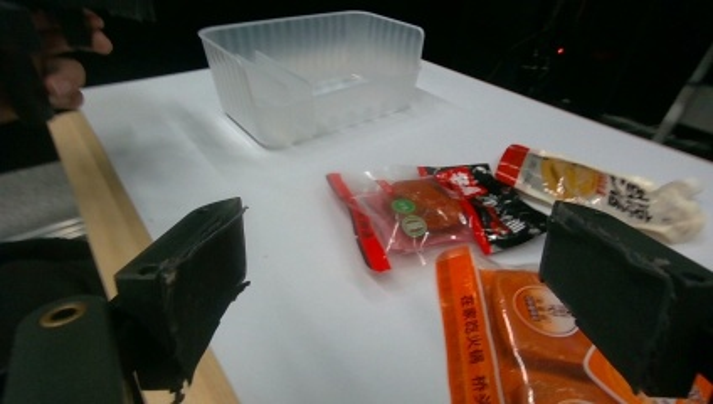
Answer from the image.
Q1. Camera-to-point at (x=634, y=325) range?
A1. About 67 mm.

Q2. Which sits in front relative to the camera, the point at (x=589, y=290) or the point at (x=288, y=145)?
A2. The point at (x=589, y=290).

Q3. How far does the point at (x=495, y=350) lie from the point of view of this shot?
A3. About 195 mm.

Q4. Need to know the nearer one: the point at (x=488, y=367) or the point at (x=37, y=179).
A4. The point at (x=488, y=367).

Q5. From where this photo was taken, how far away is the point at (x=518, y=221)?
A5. About 285 mm.

